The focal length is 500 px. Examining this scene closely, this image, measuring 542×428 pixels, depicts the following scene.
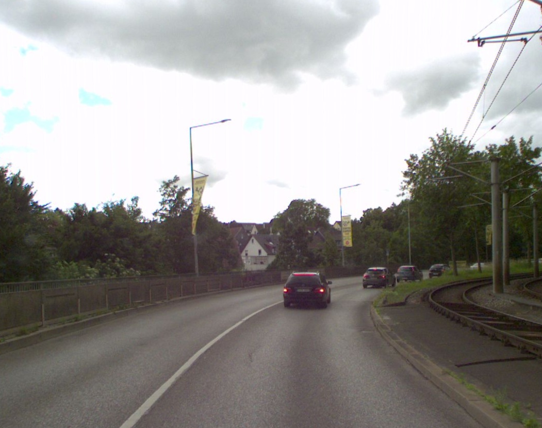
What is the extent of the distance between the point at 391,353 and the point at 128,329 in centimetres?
704

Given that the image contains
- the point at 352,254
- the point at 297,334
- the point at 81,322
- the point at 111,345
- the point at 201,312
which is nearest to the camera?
the point at 111,345

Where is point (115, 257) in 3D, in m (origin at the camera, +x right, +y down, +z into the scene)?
(-9.76, 2.71, 30.65)

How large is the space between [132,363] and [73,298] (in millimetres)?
6363

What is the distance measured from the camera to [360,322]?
48.3ft

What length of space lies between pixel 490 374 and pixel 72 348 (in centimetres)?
757

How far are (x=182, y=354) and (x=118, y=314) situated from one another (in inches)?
291

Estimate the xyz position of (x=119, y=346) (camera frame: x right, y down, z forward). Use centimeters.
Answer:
(-310, 266, 977)

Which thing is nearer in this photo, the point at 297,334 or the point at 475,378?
the point at 475,378

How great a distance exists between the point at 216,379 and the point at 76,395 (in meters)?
1.91

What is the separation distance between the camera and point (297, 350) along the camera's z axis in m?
9.44

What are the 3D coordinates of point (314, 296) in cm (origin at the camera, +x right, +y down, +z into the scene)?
(163, 322, 1944)

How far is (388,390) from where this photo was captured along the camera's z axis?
6.32 m

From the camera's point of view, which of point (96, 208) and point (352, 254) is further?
point (352, 254)

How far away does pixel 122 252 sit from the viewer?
3080 cm

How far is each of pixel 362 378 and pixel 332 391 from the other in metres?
0.97

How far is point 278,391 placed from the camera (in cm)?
625

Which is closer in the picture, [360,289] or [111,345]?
[111,345]

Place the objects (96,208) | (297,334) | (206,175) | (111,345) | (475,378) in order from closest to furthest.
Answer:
(475,378)
(111,345)
(297,334)
(206,175)
(96,208)

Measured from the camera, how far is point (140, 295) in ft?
62.7

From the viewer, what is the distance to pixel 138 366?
7815mm

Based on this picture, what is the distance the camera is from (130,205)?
38976 mm

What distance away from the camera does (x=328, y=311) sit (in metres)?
18.5
